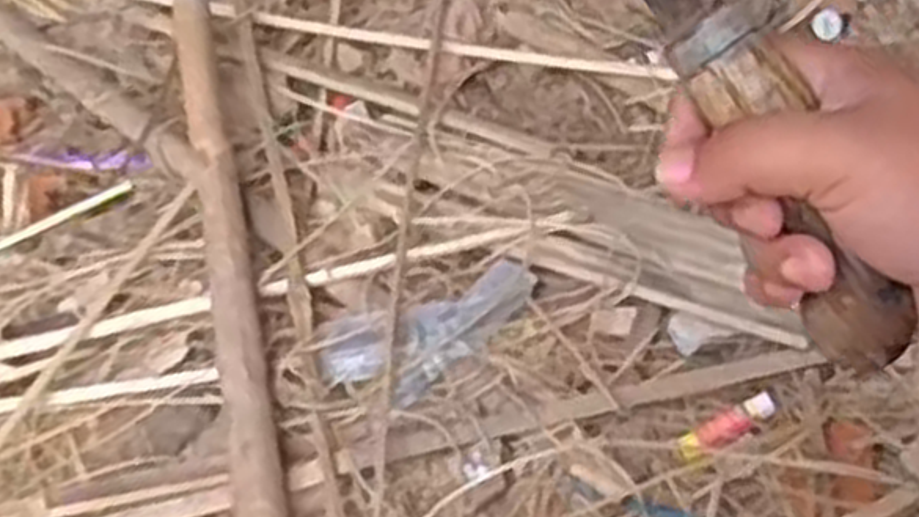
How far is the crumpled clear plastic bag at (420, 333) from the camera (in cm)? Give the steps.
Edges: (320, 358), (536, 281)
Actual span ~ 18.0 cm
Apparent span = sqrt((536 - 320)**2 + (358 - 281)**2) = 229 px
Focal length ~ 1250 px
Depth = focal length * actual span / apparent span = 1250 * 18.0 / 229 = 98.3 cm
